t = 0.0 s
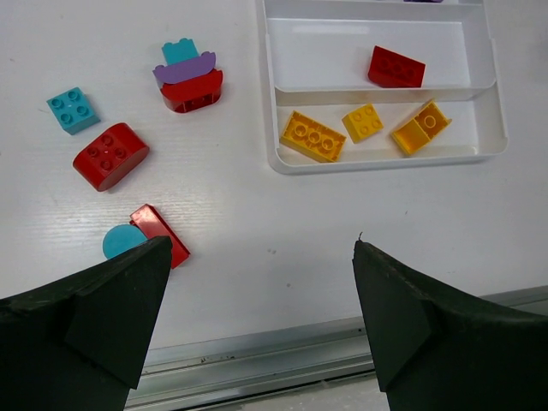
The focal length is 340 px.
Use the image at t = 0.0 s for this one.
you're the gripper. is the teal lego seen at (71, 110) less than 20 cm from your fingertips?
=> Nope
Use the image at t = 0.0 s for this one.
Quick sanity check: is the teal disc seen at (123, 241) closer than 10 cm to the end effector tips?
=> Nope
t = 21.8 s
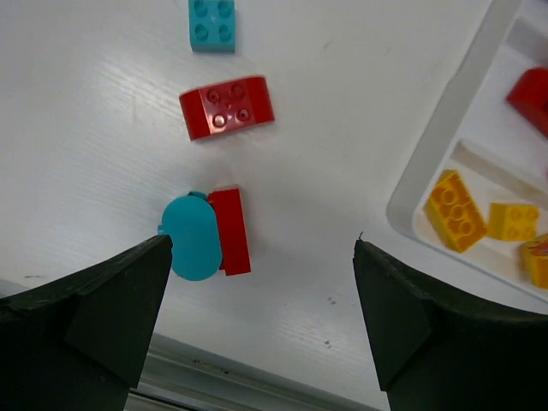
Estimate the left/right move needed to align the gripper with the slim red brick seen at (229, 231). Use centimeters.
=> 2.6 cm left or so.
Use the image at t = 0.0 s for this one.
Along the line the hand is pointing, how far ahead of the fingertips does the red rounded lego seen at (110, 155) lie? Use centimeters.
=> 14.4 cm ahead.
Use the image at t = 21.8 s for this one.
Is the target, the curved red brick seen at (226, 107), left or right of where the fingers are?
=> Going by the photo, left.
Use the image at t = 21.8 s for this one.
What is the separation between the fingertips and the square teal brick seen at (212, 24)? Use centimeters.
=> I'd put it at 16.9 cm.
